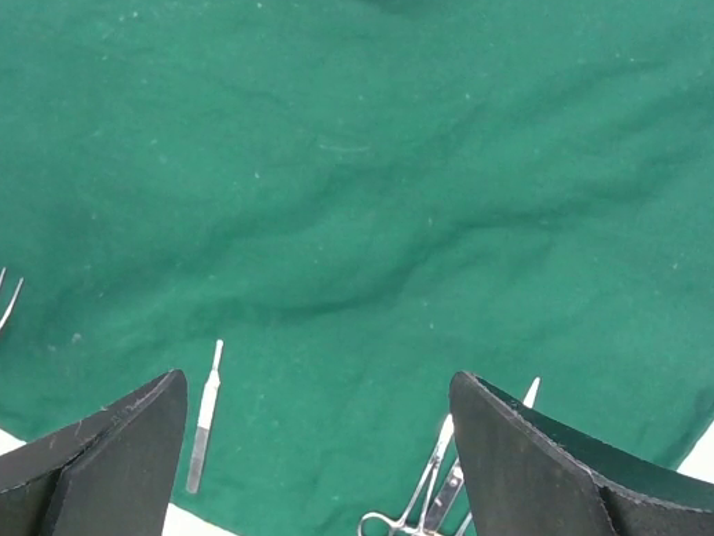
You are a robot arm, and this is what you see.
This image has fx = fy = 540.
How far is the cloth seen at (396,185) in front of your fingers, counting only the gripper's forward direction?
0.172 metres.
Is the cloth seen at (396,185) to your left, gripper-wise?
No.
